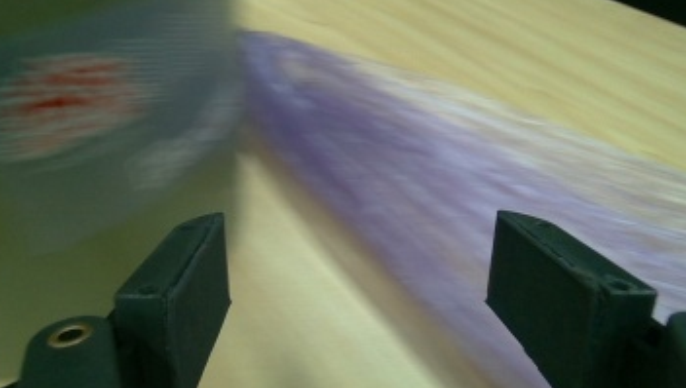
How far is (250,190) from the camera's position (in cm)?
21.6

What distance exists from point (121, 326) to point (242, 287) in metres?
0.117

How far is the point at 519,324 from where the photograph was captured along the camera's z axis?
90 millimetres

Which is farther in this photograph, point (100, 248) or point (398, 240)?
point (398, 240)

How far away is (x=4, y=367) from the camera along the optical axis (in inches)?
5.45

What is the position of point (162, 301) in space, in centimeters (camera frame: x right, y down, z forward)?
(-2.7, 1.6, 6.3)

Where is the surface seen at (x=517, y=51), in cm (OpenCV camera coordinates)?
(13.0, -10.6, 32.6)

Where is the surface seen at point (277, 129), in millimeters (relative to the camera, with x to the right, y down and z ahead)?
(-39, -38, 249)

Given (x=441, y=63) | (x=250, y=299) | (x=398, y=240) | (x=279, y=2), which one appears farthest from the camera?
(x=279, y=2)

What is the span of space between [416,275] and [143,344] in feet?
0.459

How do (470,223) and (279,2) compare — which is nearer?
(470,223)

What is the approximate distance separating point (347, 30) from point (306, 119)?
11.6 cm

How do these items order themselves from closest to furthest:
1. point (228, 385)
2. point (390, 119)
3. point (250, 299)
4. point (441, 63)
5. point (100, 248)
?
1. point (100, 248)
2. point (228, 385)
3. point (250, 299)
4. point (390, 119)
5. point (441, 63)

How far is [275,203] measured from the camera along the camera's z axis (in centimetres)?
21.0

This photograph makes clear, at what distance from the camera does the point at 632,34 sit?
0.355m

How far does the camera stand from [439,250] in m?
0.198

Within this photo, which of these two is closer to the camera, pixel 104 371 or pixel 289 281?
pixel 104 371

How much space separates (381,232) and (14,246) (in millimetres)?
142

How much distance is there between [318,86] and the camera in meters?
0.281

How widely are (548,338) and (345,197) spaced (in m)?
0.143

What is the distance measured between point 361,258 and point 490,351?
64 millimetres

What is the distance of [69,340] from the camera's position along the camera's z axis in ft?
0.195

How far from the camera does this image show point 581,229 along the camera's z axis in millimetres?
212
